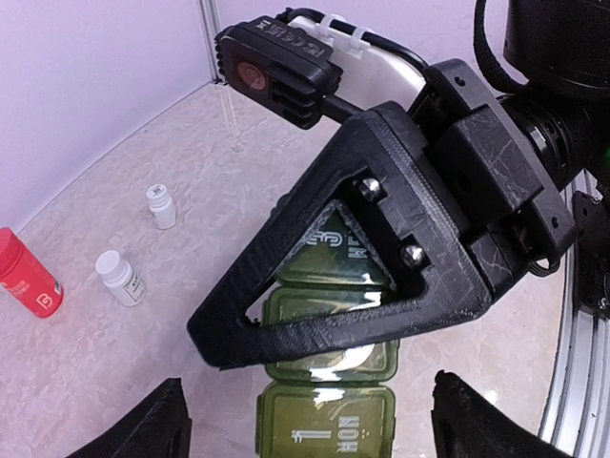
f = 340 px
Suppose someone mistakenly exchanged the positions of the red bottle located at x=26, y=279 and the smaller white bottle located at x=124, y=281. Would the smaller white bottle located at x=124, y=281 end up on the right or left of the red bottle located at x=26, y=279 from this camera's view?
[A] right
[B] left
Answer: B
If the gripper's lateral error is its position minus the smaller white bottle located at x=124, y=281's, with rightward positive in the camera view, is that error positive or negative?
[A] positive
[B] negative
Answer: A
Would nudging the red bottle located at x=26, y=279 a little to the left in the camera's view make the gap between the red bottle located at x=26, y=279 and the gripper smaller or larger?
[A] smaller
[B] larger
Answer: B
